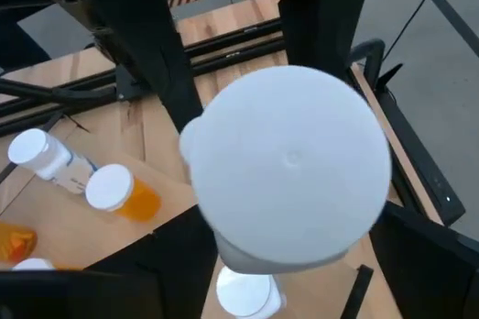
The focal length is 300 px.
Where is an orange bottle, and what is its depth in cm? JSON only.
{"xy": [118, 193], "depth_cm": 27.2}
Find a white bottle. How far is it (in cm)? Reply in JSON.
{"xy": [38, 153], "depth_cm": 28.5}
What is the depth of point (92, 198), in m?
0.27
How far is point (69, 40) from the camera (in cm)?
185.4
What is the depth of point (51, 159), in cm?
29.7
